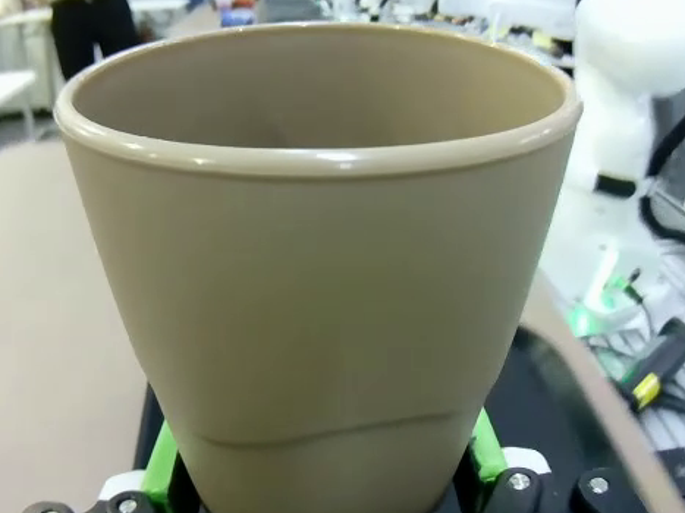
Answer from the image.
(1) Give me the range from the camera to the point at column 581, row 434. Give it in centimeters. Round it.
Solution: 29
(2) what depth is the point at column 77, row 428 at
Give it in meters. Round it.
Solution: 0.27
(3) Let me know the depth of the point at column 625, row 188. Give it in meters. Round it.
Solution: 0.58
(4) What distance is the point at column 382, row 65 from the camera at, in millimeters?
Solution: 111
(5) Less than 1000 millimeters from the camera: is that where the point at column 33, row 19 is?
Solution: no
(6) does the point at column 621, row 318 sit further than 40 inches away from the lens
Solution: no
